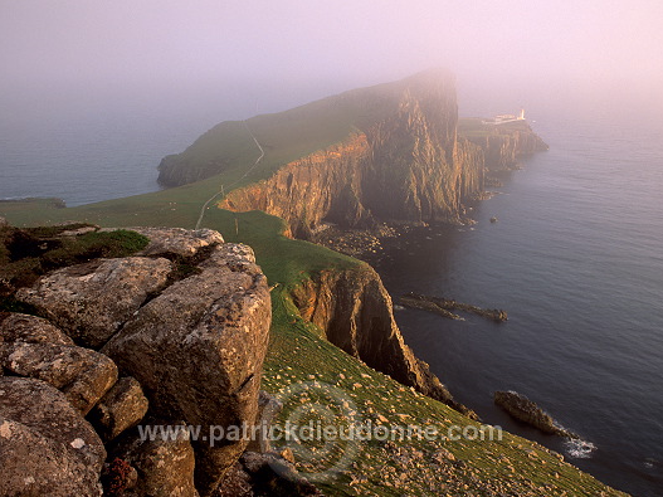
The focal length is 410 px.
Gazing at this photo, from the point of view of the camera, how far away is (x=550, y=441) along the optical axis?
41.8m

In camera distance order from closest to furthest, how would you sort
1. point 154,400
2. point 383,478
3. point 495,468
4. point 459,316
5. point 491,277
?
point 154,400, point 383,478, point 495,468, point 459,316, point 491,277

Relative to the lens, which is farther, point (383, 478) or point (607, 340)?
point (607, 340)

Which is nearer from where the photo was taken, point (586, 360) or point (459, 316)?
point (586, 360)

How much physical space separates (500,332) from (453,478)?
45.9 metres

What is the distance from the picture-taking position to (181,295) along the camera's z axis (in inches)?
464

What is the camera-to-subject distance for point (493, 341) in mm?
58833

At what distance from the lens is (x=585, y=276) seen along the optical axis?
7928cm

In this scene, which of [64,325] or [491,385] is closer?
[64,325]

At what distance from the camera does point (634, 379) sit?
51.7 metres

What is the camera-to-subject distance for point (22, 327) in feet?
34.6

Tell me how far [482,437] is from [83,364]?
969 inches

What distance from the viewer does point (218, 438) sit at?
443 inches

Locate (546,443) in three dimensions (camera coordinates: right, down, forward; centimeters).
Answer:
(2159, 1960, 4123)

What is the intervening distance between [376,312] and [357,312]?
2.01 m

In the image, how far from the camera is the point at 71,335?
11.4 meters

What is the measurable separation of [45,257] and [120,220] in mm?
50938

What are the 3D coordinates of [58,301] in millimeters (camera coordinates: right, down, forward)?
(-8000, 1550, 11728)

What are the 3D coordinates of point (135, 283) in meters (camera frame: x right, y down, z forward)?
(-6.09, 1.09, 12.45)

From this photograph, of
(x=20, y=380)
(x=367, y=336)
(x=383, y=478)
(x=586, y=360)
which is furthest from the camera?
(x=586, y=360)

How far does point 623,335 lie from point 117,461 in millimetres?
70731

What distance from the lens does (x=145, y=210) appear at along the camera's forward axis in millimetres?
64833

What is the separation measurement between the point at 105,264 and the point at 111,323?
2559 millimetres
